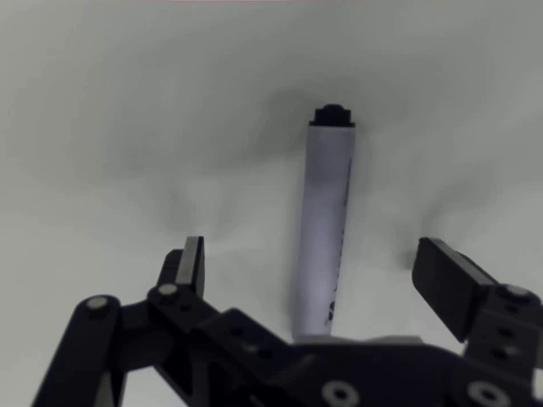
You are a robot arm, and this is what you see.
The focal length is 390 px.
[request] What's the distance from my viewpoint to the marker seen at [324, 226]? (in inches)
[reply] approximately 5.9 inches
[request] For this image, determine the depth of the spot at [249, 344]. (in inches)
[reply] approximately 3.4 inches
[request] How much distance lies between the marker seen at [324, 226] and the spot at [278, 306], point to point? (in inches)
[reply] approximately 1.8 inches
[request] Estimate depth: the spot at [278, 306]. (in inches)
[reply] approximately 6.7 inches
[request] From the camera's viewpoint, is the spot at [426, 370] closer in than the spot at [168, 134]?
[reply] yes
[request] What's the depth to the spot at [486, 338]? (in inches)
[reply] approximately 3.7 inches
[request] Estimate how far the spot at [426, 370] lies from the spot at [168, 134] in the physical scene. (in inches)
[reply] approximately 4.7 inches
[request] I want to know how far the spot at [52, 322] is from the camera. (in inches)
[reply] approximately 6.7 inches
